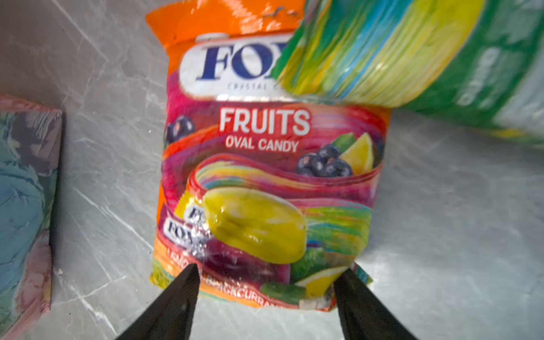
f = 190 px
- How do I get my jaws over to the bag @ (272, 163)? Need all three directions. Measure in centimeters. Leave out the unit. Count right and up and forward as positive.
= [0.2, 5.1, 1.3]
